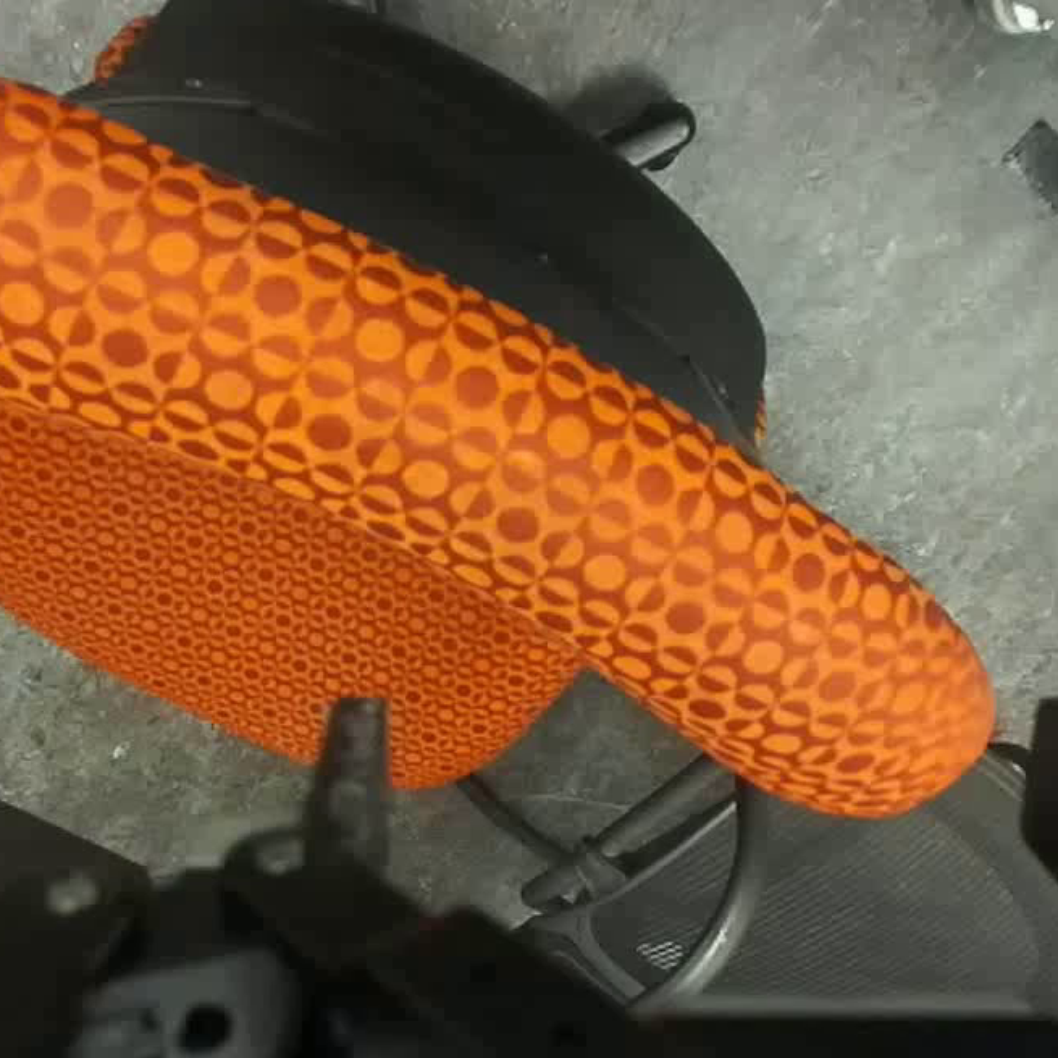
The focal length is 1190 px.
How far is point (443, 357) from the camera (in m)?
0.33
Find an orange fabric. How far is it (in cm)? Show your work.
Pixel: (57, 268)
Edge pixels: (322, 511), (438, 273)
Span in the image = sqrt((438 - 322)^2 + (511 - 273)^2) = 265 px
Physical span ≈ 7.8 cm
Distance = focal length * physical span / span in the image = 1190 * 7.8 / 265 = 35.0 cm
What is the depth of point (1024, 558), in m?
1.39
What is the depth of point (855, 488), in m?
1.35
